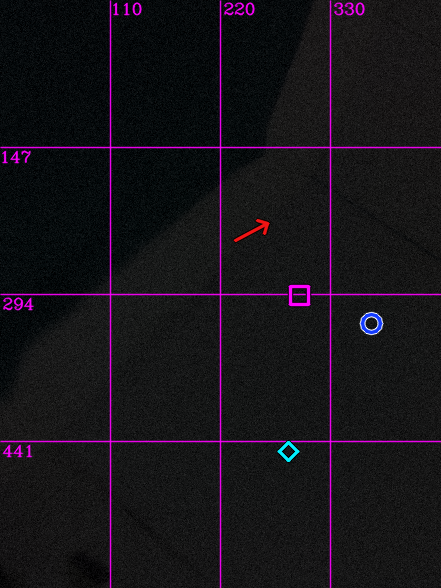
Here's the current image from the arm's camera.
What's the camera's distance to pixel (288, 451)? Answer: 0.906 meters
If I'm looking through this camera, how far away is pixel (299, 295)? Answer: 1.072 meters
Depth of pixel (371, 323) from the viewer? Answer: 1.059 meters
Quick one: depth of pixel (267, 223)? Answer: 1.151 meters
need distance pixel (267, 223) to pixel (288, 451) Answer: 0.466 meters
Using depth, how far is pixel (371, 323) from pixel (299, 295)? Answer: 0.145 meters
